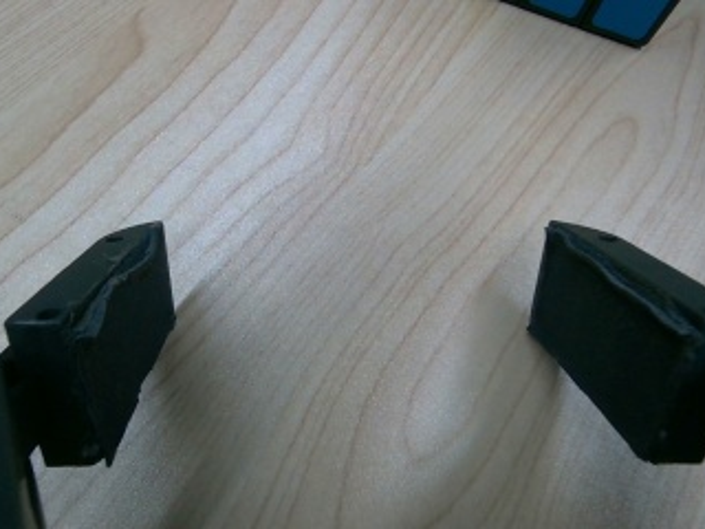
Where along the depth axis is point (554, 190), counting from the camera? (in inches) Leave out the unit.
4.8
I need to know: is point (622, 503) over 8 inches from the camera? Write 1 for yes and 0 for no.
0
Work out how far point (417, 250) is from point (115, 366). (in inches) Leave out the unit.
2.7
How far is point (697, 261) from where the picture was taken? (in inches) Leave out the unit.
4.6
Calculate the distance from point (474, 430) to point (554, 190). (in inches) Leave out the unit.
2.4
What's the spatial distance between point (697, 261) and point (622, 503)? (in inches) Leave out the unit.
2.3
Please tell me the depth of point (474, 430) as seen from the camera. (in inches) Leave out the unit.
3.8
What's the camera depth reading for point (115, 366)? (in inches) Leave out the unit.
2.7
